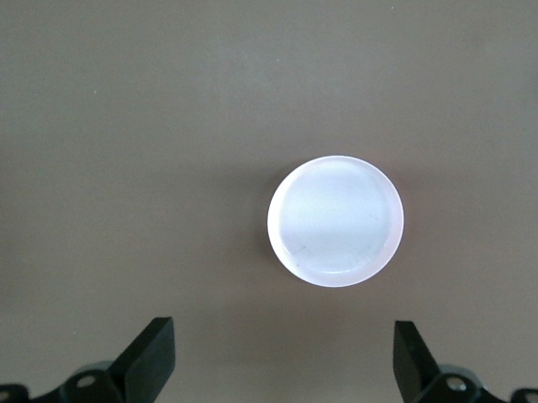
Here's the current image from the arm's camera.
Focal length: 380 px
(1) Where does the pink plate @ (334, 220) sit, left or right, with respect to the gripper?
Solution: Right
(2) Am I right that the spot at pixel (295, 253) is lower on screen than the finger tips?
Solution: No
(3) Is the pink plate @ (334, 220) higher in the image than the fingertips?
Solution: Yes
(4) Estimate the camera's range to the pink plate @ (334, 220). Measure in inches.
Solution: Around 20 inches
